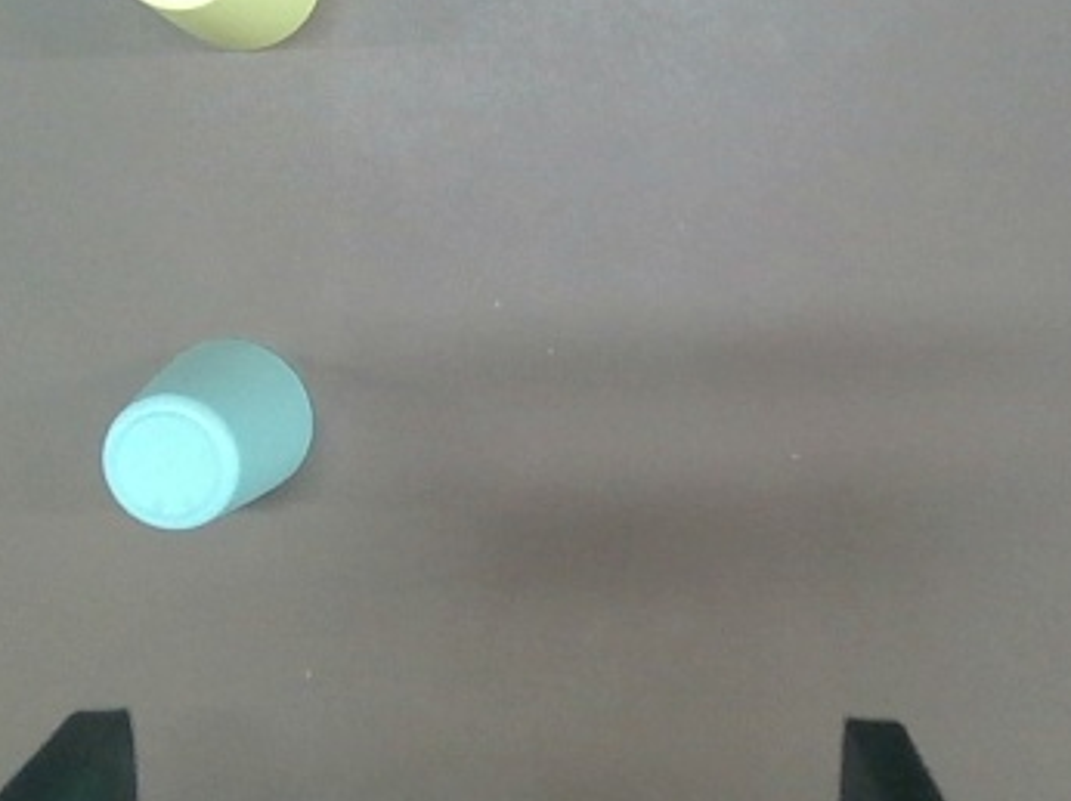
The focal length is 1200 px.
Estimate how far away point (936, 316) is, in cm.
54.8
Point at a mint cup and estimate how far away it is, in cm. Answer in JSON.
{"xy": [212, 437], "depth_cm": 47.8}
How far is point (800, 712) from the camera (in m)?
0.577
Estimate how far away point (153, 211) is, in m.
0.551
